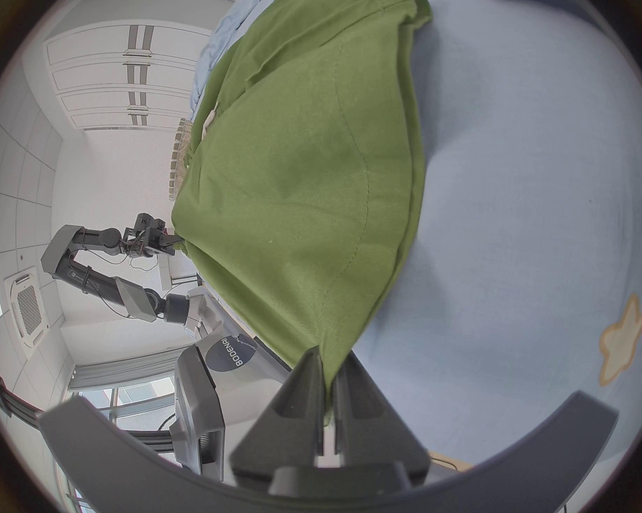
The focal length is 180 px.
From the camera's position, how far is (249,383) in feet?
0.58

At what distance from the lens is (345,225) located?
9.8 cm

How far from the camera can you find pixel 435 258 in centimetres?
7.0

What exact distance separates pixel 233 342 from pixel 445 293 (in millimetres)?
276

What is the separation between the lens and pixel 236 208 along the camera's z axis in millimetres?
158

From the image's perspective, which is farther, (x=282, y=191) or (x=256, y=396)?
(x=256, y=396)

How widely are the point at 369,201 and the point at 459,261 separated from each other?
0.167 ft

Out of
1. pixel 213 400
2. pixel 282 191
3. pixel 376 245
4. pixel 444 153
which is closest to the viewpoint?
pixel 444 153

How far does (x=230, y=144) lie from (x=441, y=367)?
0.732 ft

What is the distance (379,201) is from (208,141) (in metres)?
0.22

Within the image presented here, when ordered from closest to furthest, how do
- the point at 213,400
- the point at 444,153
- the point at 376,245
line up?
the point at 444,153, the point at 376,245, the point at 213,400

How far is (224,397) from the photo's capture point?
0.16 metres

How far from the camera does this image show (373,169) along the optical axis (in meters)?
0.08

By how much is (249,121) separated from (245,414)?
0.28 meters

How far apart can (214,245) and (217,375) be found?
0.16 metres

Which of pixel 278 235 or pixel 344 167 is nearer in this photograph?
pixel 344 167

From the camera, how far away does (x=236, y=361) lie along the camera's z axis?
0.670 feet

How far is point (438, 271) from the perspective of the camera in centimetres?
6.9

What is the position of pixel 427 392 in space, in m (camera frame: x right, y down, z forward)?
(0.056, 0.072, 0.073)

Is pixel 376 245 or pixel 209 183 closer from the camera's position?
pixel 376 245

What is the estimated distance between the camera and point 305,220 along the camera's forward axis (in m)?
0.12

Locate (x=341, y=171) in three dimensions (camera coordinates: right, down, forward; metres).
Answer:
(0.011, -0.047, 0.094)

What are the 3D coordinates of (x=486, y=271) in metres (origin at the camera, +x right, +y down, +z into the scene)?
(0.065, 0.006, 0.054)
